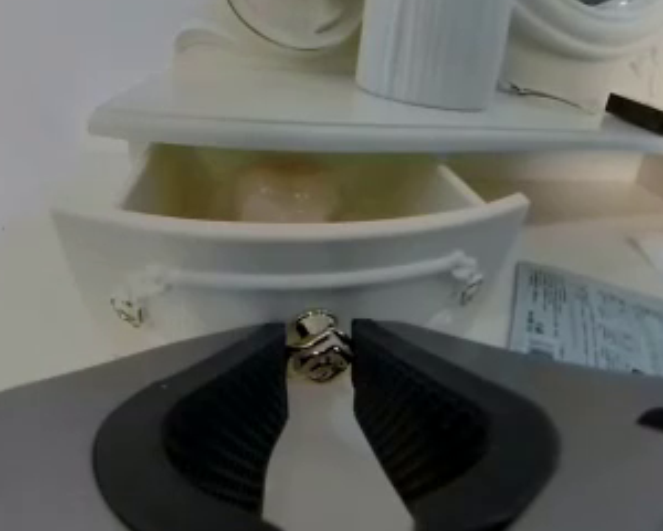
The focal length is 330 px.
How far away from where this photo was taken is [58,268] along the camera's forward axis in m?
0.162

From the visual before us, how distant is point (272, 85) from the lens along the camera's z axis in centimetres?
16.9

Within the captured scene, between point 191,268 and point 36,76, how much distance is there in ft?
0.866

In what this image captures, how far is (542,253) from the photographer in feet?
0.724

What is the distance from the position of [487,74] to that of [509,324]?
135 mm

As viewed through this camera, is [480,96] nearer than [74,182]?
Yes

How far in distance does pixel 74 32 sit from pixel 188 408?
28.4 cm

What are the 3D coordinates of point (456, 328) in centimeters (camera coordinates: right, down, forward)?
(5.4, 2.9, 14.5)

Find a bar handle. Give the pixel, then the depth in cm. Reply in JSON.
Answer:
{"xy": [292, 279], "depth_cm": 10.7}

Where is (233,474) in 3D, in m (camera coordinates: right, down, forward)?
(-0.023, 0.053, 0.079)

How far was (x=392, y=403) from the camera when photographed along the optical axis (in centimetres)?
9.2

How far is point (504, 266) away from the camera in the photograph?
8.18 inches

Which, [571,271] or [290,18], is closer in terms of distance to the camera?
[290,18]

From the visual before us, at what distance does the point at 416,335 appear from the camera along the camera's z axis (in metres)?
0.098

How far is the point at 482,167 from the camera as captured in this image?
0.300m

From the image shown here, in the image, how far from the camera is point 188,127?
112mm

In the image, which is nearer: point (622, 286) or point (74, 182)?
point (622, 286)

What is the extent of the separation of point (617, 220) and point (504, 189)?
0.117m
